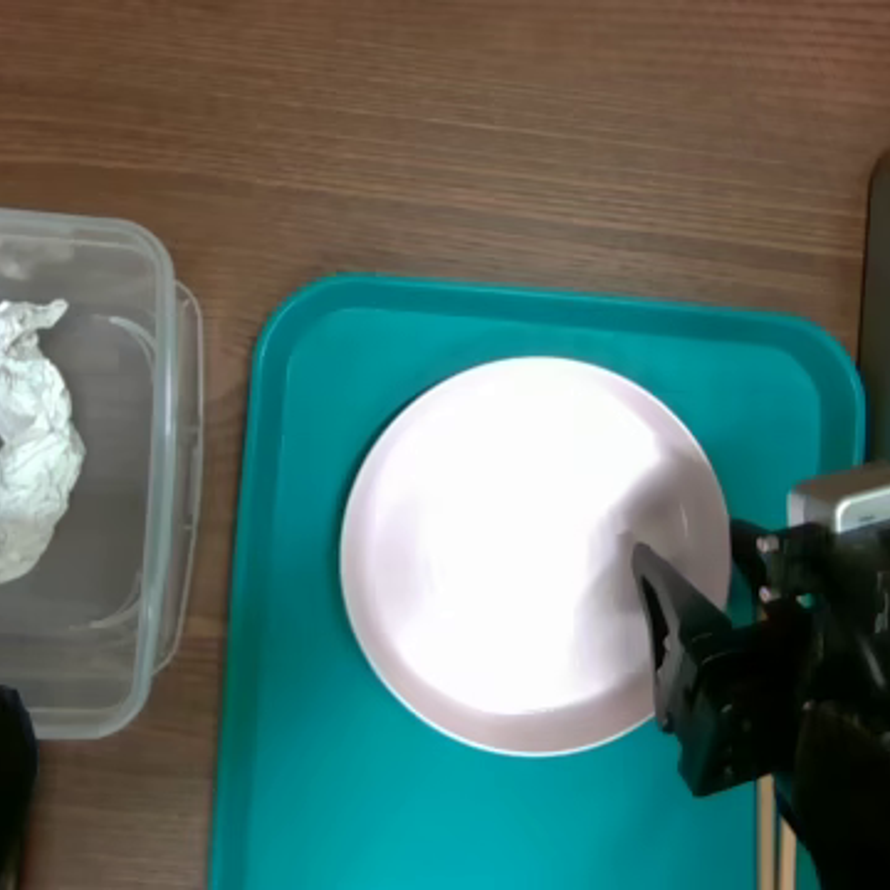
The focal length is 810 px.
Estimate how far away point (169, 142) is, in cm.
39.3
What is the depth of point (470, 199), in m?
0.404
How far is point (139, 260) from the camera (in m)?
0.309
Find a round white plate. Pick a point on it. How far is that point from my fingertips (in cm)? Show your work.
Where the fingertips would meet: pixel (409, 731), depth ≈ 9.5 cm
Round white plate: pixel (540, 468), depth ≈ 39.5 cm
Forward = object depth − fingertip depth = 39.5 − 9.5 = 30.0 cm
Right of the fingertips ≈ 6.1 cm
Down from the fingertips ≈ -2.3 cm
Straight-line distance = √(forward² + right² + down²) = √(30.0² + 6.1² + (-2.3)²) = 30.7 cm
